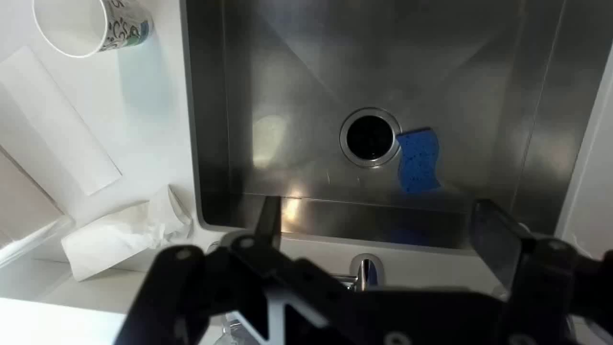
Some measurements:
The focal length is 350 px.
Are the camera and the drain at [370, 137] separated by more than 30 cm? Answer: Yep
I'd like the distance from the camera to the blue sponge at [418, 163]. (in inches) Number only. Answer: 26.3
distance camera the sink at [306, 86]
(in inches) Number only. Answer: 25.6
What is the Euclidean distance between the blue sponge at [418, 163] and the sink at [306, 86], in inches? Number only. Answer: 10.1
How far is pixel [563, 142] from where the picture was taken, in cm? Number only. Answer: 56.9
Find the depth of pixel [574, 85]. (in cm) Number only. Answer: 54.6
